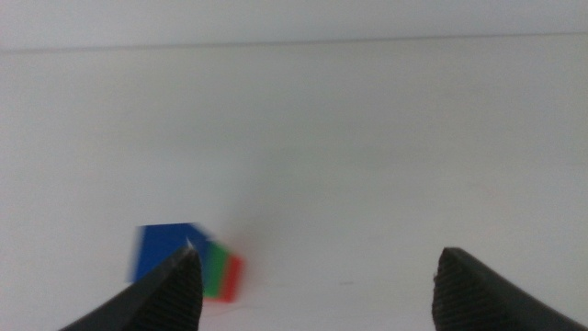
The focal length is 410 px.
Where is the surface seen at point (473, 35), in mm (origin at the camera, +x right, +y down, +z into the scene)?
(251, -181, 584)

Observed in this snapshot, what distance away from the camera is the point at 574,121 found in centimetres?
52.4

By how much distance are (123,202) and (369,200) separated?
0.33m

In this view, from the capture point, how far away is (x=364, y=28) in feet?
1.89

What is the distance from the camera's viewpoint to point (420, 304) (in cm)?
45.9

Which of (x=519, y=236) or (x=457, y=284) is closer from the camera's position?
(x=457, y=284)

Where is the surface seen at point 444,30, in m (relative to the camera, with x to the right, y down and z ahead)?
(0.205, -0.182, 0.568)

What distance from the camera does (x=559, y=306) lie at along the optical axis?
0.44 m

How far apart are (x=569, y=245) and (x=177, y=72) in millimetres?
572

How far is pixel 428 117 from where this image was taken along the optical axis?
558mm

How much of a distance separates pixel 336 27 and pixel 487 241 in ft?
1.11

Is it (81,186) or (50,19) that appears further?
(50,19)

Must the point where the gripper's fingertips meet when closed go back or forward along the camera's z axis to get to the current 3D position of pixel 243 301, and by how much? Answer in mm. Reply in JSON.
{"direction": "forward", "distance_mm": 369}

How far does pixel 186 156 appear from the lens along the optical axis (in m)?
0.58

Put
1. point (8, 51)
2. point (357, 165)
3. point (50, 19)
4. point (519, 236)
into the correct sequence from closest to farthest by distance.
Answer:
point (519, 236) < point (357, 165) < point (50, 19) < point (8, 51)

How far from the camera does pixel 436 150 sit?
53.5 centimetres

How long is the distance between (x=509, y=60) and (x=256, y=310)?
471 millimetres

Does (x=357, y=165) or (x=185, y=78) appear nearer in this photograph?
(x=357, y=165)

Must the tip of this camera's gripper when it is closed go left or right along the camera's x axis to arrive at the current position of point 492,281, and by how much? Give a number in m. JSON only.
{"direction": "right", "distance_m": 0.038}

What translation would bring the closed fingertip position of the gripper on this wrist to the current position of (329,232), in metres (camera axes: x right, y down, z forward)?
(0.037, 0.051, 0.391)

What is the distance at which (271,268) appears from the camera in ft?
1.64

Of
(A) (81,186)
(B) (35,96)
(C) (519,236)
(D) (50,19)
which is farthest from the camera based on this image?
(B) (35,96)

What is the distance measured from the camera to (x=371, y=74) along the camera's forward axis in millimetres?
599

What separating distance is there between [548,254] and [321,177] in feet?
0.89

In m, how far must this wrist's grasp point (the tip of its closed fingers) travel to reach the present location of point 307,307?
0.38

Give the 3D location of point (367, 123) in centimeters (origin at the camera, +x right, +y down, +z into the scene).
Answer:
(10.0, -5.6, 56.7)

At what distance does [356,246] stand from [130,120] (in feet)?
1.24
